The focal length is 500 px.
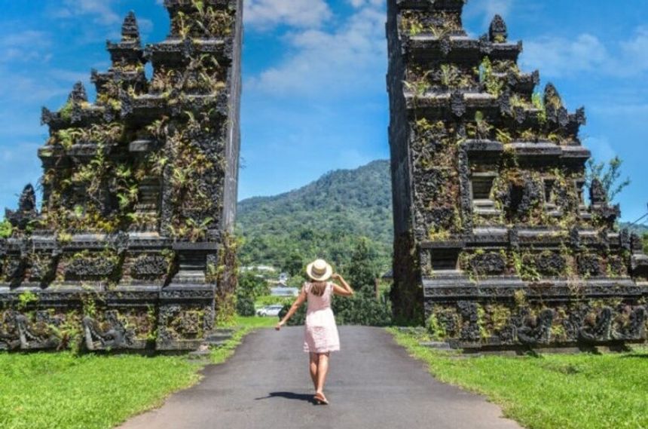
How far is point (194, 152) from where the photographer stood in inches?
554

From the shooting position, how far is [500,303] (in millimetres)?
13398

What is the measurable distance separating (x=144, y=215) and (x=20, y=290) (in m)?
3.72

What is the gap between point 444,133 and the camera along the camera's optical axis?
1456cm

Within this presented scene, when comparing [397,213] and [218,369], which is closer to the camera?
[218,369]

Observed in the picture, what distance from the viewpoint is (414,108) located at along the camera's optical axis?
571 inches

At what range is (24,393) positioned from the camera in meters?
7.64

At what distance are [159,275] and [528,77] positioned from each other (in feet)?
55.4

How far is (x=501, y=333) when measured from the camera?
42.6ft

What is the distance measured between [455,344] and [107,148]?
1178 cm

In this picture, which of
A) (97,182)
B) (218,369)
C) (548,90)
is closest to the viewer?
(218,369)

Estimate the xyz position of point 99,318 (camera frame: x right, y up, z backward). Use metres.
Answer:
(-5.86, -2.72, -13.12)

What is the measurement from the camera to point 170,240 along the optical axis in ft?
44.5

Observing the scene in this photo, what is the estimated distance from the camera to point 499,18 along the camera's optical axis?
22.5m

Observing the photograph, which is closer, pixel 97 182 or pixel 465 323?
pixel 465 323

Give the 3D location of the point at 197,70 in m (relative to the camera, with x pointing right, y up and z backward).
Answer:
(-3.75, 4.25, -14.83)

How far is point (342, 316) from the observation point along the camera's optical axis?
44375 mm

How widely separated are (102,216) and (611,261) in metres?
15.0

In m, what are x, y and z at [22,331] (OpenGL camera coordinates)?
(-7.59, -2.95, -12.66)

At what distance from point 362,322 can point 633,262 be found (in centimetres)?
3064

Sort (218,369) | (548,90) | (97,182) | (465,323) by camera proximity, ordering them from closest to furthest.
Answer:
1. (218,369)
2. (465,323)
3. (97,182)
4. (548,90)

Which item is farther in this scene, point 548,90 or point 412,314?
point 548,90

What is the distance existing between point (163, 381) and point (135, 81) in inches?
566
